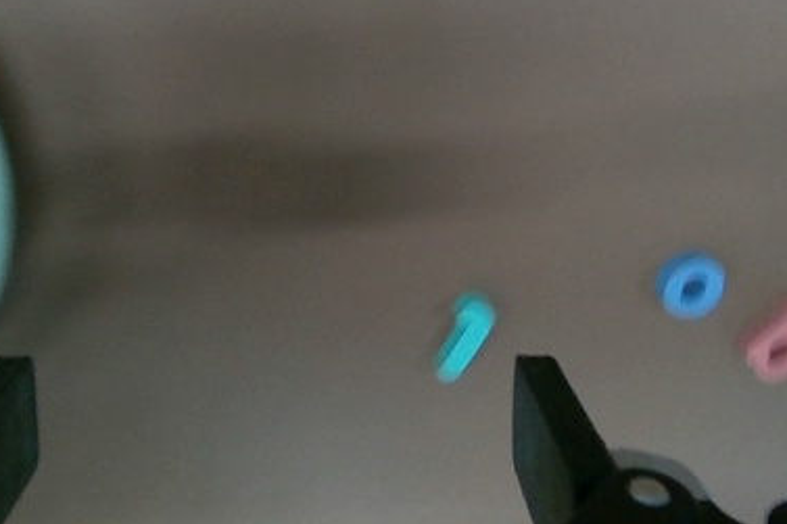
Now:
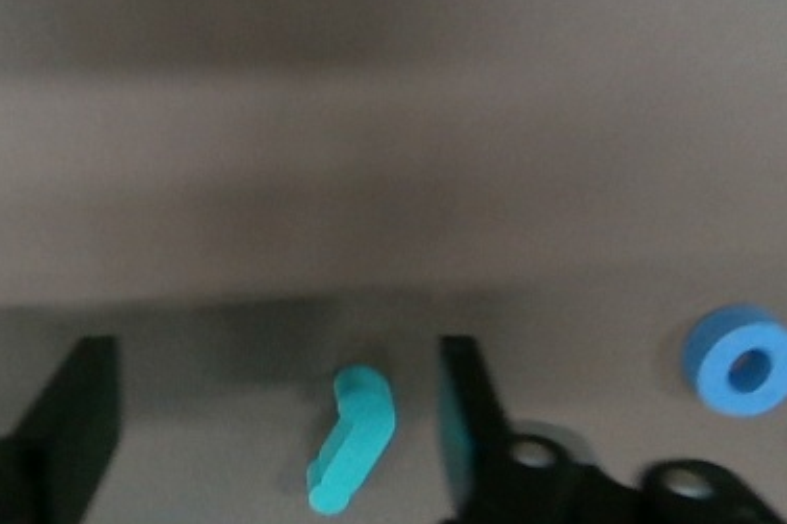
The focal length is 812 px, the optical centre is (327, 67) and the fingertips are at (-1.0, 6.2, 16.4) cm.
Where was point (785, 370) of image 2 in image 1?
[715, 287]
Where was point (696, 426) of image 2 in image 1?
[664, 324]
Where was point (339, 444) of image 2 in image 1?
[457, 340]
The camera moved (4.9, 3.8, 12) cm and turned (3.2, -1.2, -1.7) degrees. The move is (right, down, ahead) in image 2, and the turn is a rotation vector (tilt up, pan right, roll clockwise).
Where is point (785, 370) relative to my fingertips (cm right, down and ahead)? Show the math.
Match in image 1: (715, 287)
Lens distortion: small
Without the rotation = (715, 287) rotated by (-3.2, 1.2, 1.7) degrees = (736, 351)
Parallax in x = 736 − 785 = -49 px
Pixels from centre = 736 − 327 = 409 px
Depth = (focal length × move right − pixels from centre × move ahead) ÷ parallax = (812 × 4.9 − 409 × 12) ÷ (-49) = (3978.8 − 4908) ÷ (-49) = -929.2 ÷ (-49) = 19.0 cm
Right of the camera ≈ 10.9 cm
Down from the camera ≈ 7.2 cm
From the fingertips = (right, down, depth) − fingertips = (10.9, 7.2, 19.0) − (-1.0, 6.2, 16.4) = (11.9, 1.0, 2.6) cm
Between the fingers? no
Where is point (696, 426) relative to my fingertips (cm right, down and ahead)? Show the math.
Match in image 1: (664, 324)
Lens distortion: small
Without the rotation = (664, 324) rotated by (-3.2, 1.2, 1.7) degrees = (682, 388)
Parallax in y = 388 − 426 = -38 px
Pixels from centre = 388 − 67 = 321 px
Depth = (focal length × move down − pixels from centre × move ahead) ÷ parallax = (812 × 3.8 − 321 × 12) ÷ (-38) = (3085.6 − 3852) ÷ (-38) = -766.4 ÷ (-38) = 20.2 cm
Right of the camera ≈ 9.3 cm
Down from the camera ≈ 9.1 cm
From the fingertips = (right, down, depth) − fingertips = (9.3, 9.1, 20.2) − (-1.0, 6.2, 16.4) = (10.3, 2.9, 3.8) cm
Between the fingers? no
